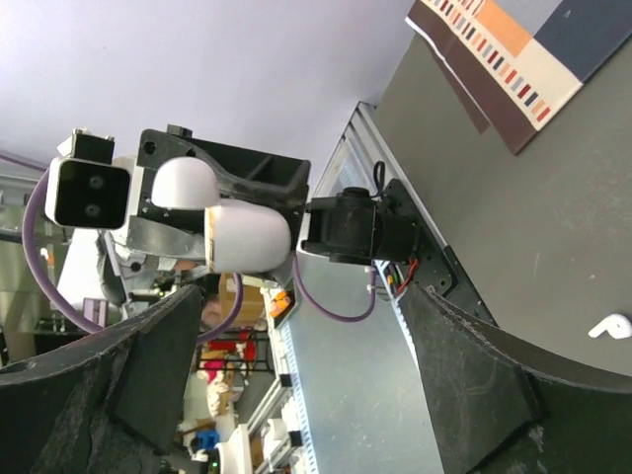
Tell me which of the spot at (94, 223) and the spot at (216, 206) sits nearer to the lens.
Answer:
the spot at (216, 206)
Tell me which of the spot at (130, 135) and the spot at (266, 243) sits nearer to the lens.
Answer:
the spot at (266, 243)
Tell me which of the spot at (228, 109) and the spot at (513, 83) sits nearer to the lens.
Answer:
the spot at (513, 83)
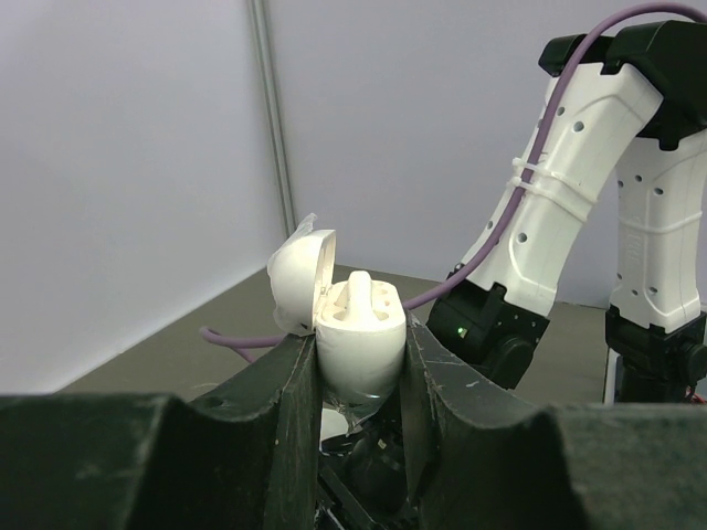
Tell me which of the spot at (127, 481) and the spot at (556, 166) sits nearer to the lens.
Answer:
the spot at (127, 481)
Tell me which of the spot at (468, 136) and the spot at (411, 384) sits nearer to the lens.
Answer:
the spot at (411, 384)
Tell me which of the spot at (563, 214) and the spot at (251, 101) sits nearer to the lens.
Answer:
the spot at (563, 214)
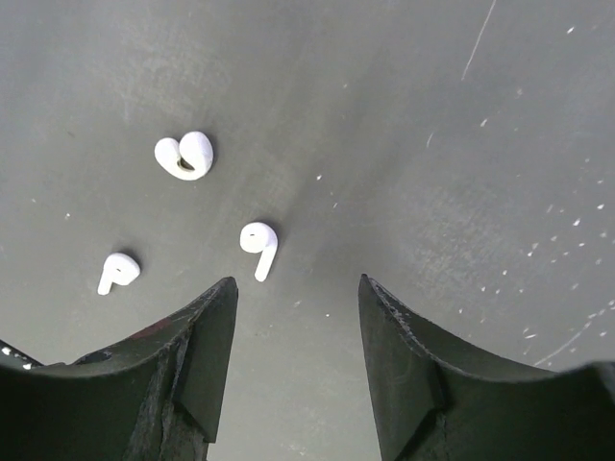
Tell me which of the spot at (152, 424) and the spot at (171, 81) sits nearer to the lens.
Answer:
the spot at (152, 424)
